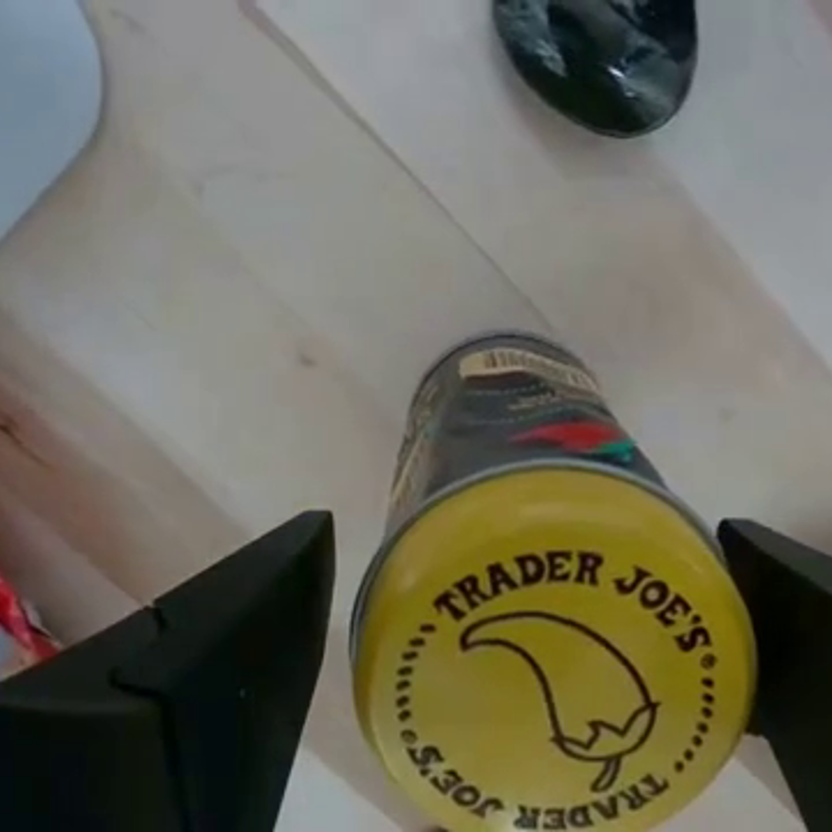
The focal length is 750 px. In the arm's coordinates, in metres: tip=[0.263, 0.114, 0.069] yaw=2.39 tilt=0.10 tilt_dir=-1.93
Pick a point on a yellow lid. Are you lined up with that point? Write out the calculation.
Yellow lid: at (553, 625)
Where the gripper would land: (530, 544)
Gap right in the picture ≈ 0.001 m
Gap up in the picture ≈ 0.004 m
Picture right, in the arm's axes = (cos(yaw), sin(yaw)) = (cos(2.39), sin(2.39)) = (-0.731, 0.683)
Picture up, in the arm's axes = (-sin(yaw), cos(yaw)) = (-0.683, -0.731)
Move = gap right × picture right + gap up × picture up = 0.001 × (-0.731, 0.683) + 0.004 × (-0.683, -0.731) = (-0.003, -0.002) m
Goal = tip + move = (0.263, 0.114) + (-0.003, -0.002) = (0.260, 0.112) m
Length of the move = √((-0.003)² + (-0.002)²) = 0.004 m
Lined up (within 0.02 m)? 0.004 < 0.02, so yes
